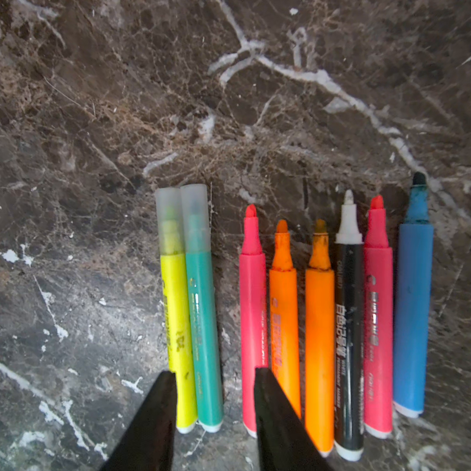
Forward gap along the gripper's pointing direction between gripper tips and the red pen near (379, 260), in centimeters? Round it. 6cm
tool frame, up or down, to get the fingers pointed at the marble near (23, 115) Up
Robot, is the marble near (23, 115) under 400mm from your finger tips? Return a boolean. True
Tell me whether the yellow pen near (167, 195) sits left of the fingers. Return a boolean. True
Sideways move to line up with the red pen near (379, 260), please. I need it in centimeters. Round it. 9cm to the right
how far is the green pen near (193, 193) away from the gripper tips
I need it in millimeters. 88mm
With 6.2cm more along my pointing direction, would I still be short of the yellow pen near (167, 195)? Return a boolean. True
